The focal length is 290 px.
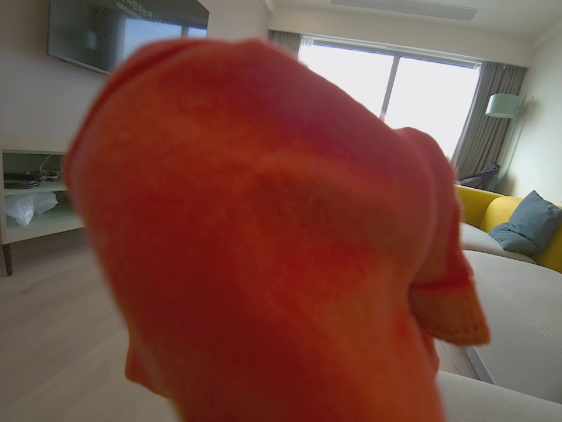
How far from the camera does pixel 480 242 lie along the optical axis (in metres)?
1.485

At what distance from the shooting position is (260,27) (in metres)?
3.217

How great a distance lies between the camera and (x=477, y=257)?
1240 millimetres

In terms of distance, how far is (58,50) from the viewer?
1321mm

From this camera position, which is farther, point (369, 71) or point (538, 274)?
point (369, 71)

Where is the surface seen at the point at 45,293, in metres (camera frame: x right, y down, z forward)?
(-0.858, 0.303, 1.081)

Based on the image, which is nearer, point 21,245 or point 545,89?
point 21,245

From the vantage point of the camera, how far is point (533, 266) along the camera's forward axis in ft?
3.933

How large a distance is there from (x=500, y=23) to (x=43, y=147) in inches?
142.63

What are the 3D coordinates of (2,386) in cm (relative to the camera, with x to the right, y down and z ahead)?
(-67.1, 42.3, 69.5)

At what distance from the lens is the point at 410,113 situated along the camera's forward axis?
3262 millimetres

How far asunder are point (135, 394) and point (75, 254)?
0.938m

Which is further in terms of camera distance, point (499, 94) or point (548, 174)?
point (499, 94)

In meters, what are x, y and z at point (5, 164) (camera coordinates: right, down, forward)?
(-1.118, -0.189, 1.195)

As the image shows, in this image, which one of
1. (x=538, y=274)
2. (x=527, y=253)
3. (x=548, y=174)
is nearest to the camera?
(x=538, y=274)

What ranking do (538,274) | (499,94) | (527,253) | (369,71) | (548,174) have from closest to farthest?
(538,274)
(527,253)
(548,174)
(499,94)
(369,71)

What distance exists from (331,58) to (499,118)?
1968 mm

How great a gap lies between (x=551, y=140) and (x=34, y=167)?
3223mm

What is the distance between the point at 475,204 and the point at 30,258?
2810 millimetres

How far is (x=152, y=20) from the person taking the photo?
5.807 feet

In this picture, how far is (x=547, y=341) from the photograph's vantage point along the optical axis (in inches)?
25.73

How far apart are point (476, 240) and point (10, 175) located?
2.219 meters

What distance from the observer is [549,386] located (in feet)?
1.958
